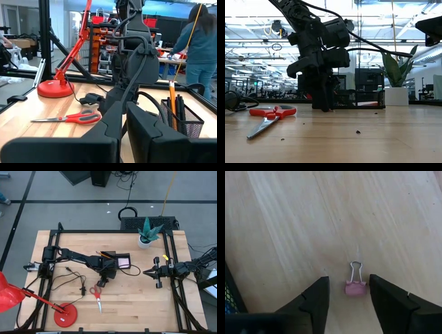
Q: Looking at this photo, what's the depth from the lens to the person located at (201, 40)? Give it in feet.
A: about 5.0 ft
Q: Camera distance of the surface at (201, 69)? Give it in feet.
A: about 5.4 ft
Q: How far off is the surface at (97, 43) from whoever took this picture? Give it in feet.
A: about 8.1 ft
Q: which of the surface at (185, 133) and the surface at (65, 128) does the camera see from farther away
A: the surface at (65, 128)
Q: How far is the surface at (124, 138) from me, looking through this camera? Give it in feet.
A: about 1.2 ft
